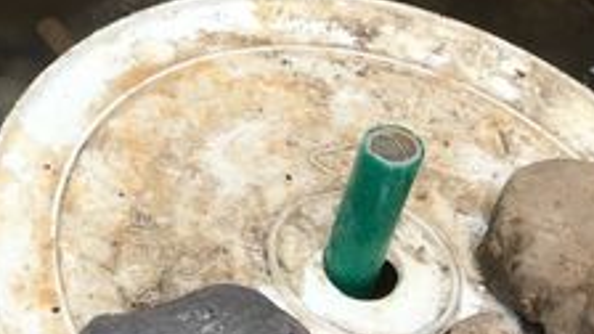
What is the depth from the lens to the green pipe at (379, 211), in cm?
78.0
